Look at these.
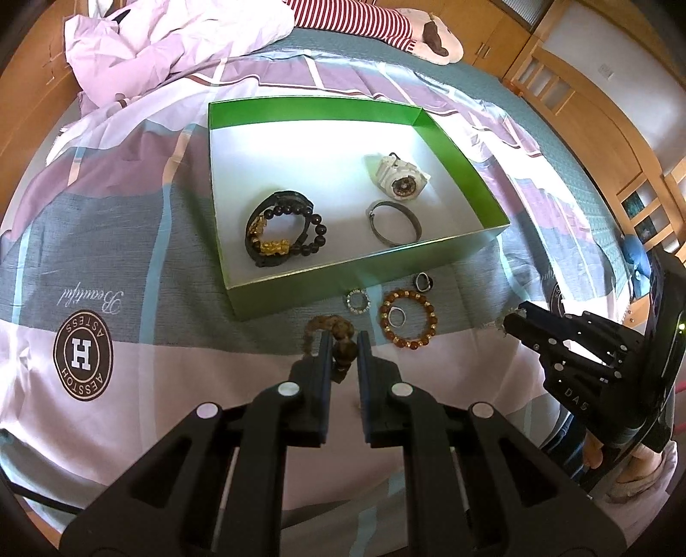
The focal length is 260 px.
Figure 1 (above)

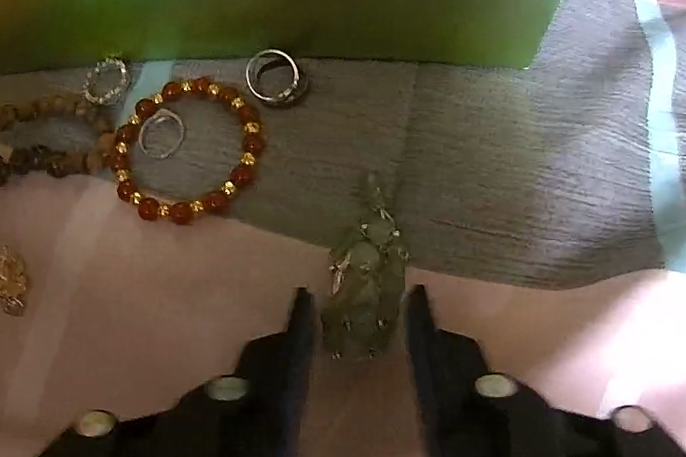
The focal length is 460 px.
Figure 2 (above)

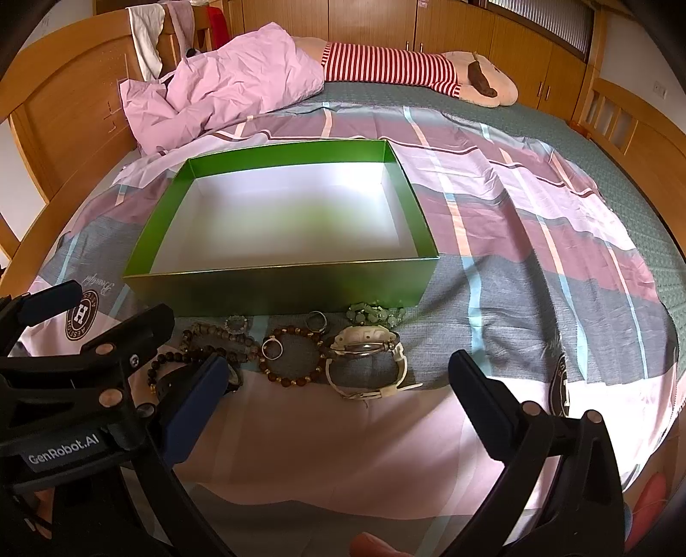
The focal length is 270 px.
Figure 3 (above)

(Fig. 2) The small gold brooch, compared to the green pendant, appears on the left side in the image.
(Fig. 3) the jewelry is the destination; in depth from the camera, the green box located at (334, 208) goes closer
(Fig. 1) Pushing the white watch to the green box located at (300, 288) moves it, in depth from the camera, closer
